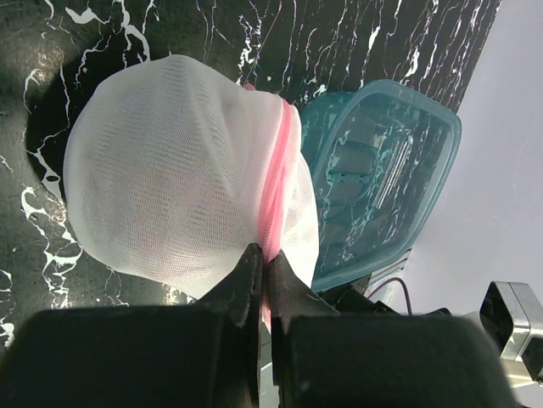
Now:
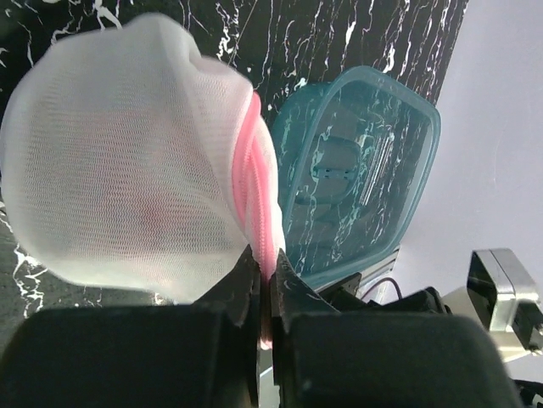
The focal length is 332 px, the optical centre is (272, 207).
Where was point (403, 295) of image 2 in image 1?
[410, 297]
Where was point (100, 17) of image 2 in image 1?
[127, 34]
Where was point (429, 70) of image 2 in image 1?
[455, 71]
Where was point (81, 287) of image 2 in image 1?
[102, 284]
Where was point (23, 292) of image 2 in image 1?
[50, 288]
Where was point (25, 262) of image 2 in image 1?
[53, 261]
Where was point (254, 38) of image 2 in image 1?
[275, 48]
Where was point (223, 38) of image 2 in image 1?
[245, 49]
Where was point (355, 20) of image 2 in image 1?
[379, 25]
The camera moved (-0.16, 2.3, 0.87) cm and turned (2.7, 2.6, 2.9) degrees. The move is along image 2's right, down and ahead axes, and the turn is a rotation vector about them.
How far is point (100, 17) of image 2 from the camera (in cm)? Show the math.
In image 1: (127, 34)
Lens distortion: small
Corrected for the turn = (127, 34) rotated by (-2.7, -2.6, -2.9) degrees = (104, 58)
Shift in y = 58 - 17 = 41 px
Pixels from centre = 58 - 207 = -149 px
Depth = (focal length × move down - pixels from centre × move ahead) / shift = (332 × 2.3 - (-149) × 0.87) / 41 = (763.6 - (-129.63)) / 41 = 893.23 / 41 = 21.8 cm
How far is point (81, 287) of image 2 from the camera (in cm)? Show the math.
In image 1: (102, 284)
Lens distortion: small
Corrected for the turn = (102, 284) rotated by (-2.7, -2.6, -2.9) degrees = (85, 312)
Shift in y = 312 - 287 = 25 px
Pixels from centre = 312 - 207 = 105 px
Depth = (focal length × move down - pixels from centre × move ahead) / shift = (332 × 2.3 - 105 × 0.87) / 25 = (763.6 - 91.35) / 25 = 672.25 / 25 = 26.9 cm
